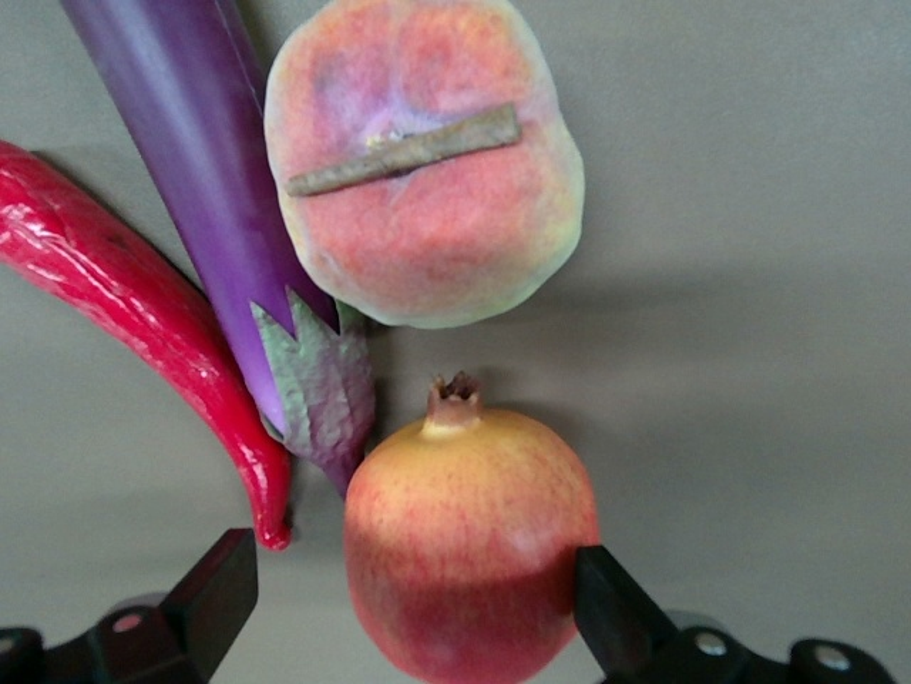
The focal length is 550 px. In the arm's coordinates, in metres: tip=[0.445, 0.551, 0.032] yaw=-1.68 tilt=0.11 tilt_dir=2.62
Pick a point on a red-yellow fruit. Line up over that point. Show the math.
Red-yellow fruit: pixel (471, 537)
Where the gripper would land: (422, 544)
Offset right in the picture: about 0.015 m
Offset up in the picture: about 0.019 m
Picture right, in the arm's axes = (cos(yaw), sin(yaw)) = (cos(-1.68), sin(-1.68)) = (-0.109, -0.994)
Picture up, in the arm's axes = (-sin(yaw), cos(yaw)) = (0.994, -0.109)
Move = offset right * picture right + offset up * picture up = 0.015 * (-0.109, -0.994) + 0.019 * (0.994, -0.109) = (0.017, -0.017) m
Goal = tip + move = (0.445, 0.551) + (0.017, -0.017) = (0.462, 0.534) m
Distance to move = sqrt(0.017^2 + (-0.017)^2) = 0.024 m
Lined up before moving (within 0.02 m)? 0.024 >= 0.02, so no
